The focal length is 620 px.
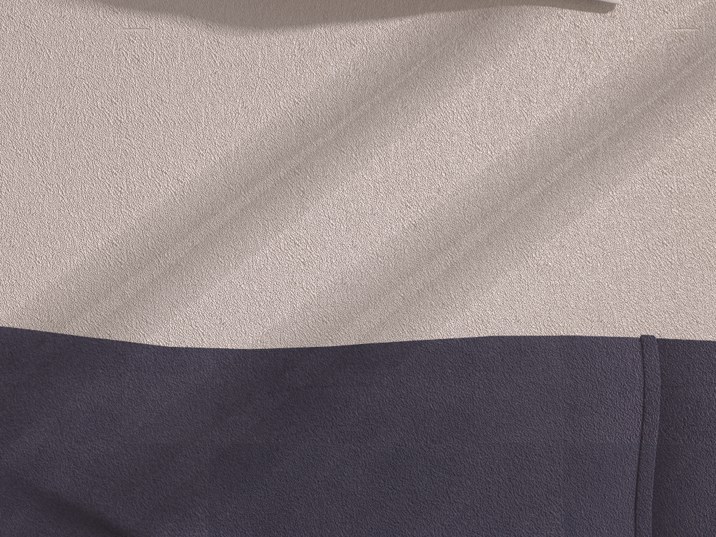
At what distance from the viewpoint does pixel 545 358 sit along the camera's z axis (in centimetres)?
89

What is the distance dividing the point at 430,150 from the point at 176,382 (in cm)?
50

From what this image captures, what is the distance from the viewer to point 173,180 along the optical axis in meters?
0.90

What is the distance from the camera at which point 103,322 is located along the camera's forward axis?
902mm

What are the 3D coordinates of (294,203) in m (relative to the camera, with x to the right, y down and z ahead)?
(-0.09, -0.09, 0.90)

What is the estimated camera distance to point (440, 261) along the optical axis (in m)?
0.90

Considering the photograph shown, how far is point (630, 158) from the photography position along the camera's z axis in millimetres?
902

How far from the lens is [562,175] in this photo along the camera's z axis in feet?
2.96

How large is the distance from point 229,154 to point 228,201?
7cm

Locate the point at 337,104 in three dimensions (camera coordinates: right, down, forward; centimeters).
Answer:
(-3, -24, 90)

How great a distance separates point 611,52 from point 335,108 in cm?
41

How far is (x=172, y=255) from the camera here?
0.90m

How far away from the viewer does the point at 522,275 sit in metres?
0.90

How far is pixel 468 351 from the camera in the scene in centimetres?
89

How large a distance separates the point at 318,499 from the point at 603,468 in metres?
0.41

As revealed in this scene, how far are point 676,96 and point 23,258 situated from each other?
3.21ft

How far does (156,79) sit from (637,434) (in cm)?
86

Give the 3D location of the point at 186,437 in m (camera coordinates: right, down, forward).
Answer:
(-0.24, 0.24, 0.88)
